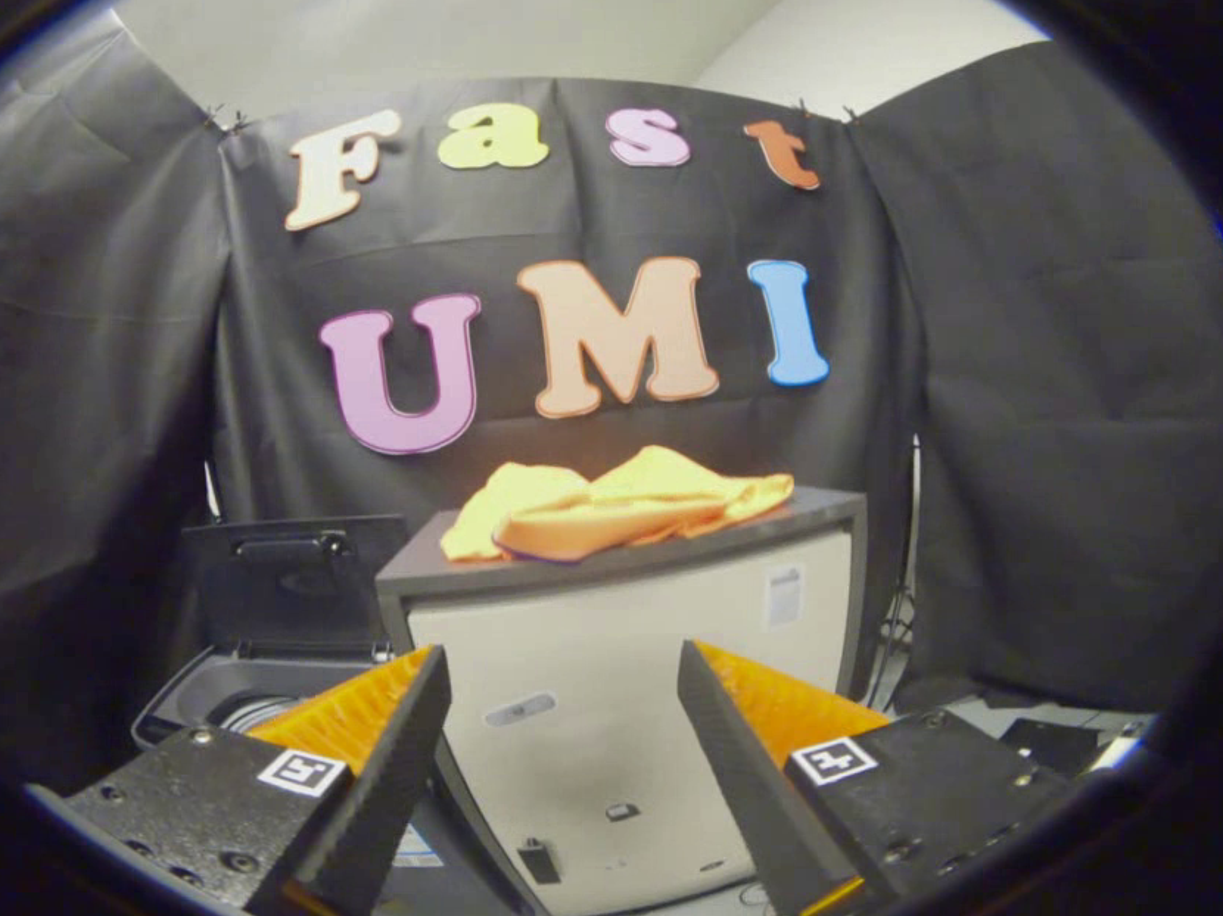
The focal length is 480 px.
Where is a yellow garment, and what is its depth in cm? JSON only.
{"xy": [541, 516], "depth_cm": 29.8}
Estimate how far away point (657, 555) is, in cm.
31.1
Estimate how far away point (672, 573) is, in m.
0.32
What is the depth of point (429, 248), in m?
0.78
